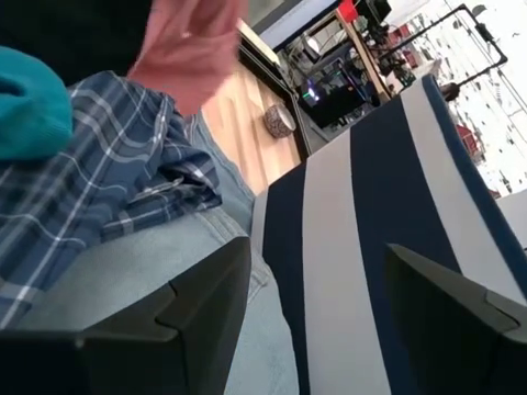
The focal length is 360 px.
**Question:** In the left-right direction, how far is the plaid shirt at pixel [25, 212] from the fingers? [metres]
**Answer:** left 0.116 metres

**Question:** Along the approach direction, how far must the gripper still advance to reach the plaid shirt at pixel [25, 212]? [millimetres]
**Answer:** 38 millimetres

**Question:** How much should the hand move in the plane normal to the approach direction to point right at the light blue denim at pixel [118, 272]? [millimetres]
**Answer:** left 95 millimetres, then down 44 millimetres

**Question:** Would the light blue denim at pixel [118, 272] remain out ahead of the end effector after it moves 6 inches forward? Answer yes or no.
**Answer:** no

